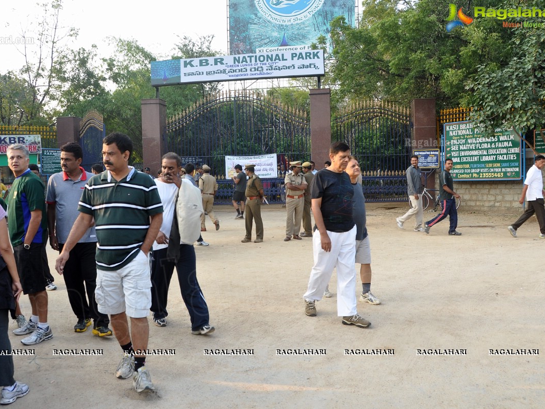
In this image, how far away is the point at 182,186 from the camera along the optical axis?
4446 millimetres

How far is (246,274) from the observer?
23.1ft

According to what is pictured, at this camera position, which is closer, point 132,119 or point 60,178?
point 60,178

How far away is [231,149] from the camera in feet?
56.5

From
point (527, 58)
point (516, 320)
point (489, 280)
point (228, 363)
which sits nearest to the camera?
point (228, 363)

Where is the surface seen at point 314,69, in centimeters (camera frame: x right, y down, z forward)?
(137, -446, 1652)

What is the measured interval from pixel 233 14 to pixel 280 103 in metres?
13.9

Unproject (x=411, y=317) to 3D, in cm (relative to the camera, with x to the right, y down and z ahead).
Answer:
(136, 111, 493)

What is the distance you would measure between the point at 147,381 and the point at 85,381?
1.93 feet

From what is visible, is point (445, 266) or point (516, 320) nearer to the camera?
point (516, 320)

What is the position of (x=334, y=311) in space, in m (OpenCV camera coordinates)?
(0.64, 1.10, 5.16)

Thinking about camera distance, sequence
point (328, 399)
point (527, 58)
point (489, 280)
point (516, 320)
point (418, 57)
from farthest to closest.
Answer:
point (418, 57)
point (527, 58)
point (489, 280)
point (516, 320)
point (328, 399)

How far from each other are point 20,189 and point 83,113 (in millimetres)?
20250

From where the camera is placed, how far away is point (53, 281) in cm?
590

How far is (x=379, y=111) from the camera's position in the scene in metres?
15.6

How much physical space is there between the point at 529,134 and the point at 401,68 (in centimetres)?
438

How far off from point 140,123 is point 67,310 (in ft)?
68.2

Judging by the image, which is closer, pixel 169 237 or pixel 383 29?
pixel 169 237

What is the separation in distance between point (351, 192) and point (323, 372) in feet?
5.83

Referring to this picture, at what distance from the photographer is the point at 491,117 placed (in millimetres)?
11897

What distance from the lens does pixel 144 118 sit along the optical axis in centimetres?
1660

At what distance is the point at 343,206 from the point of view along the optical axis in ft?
15.5

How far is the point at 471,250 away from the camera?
27.8 feet
